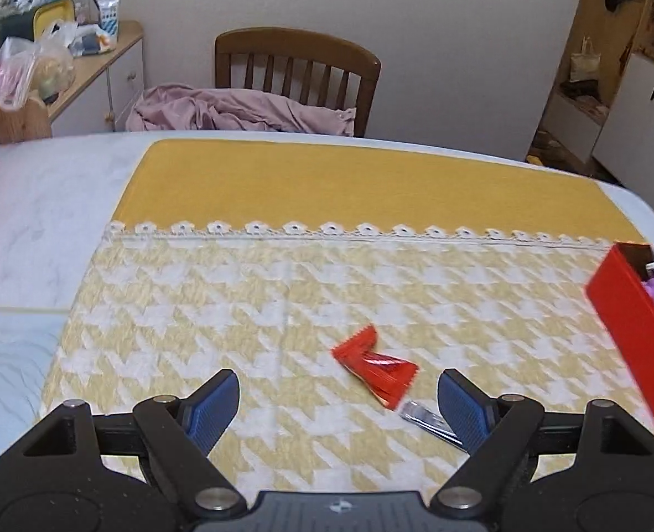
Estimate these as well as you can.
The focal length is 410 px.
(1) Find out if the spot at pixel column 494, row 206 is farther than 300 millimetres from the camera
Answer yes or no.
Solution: Yes.
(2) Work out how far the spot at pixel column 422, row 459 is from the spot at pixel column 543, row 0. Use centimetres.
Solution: 134.9 centimetres.
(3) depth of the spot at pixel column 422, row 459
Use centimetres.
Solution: 23.7 centimetres.
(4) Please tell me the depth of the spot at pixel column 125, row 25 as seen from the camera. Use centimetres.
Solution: 87.0 centimetres.
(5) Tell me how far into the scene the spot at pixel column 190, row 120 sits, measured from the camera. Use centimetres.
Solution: 82.1 centimetres.
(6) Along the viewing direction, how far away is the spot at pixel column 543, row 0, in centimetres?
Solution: 96.6 centimetres.
